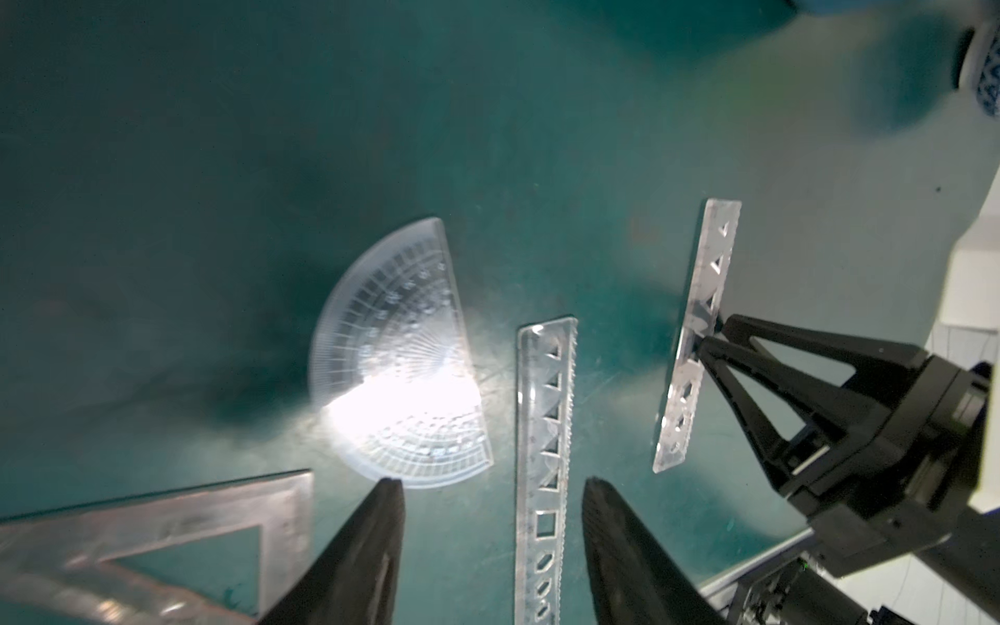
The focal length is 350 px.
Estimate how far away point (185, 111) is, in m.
0.085
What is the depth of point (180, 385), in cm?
9.8
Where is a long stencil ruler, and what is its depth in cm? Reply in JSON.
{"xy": [546, 432], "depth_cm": 16.9}
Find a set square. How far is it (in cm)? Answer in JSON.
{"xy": [161, 521], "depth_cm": 10.3}
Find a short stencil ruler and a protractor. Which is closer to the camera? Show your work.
Short stencil ruler: pixel (709, 272), depth ≈ 20.0 cm
Protractor: pixel (400, 358), depth ≈ 12.6 cm
Comparison: 12.6 < 20.0
Closer: protractor
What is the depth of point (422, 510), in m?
0.147
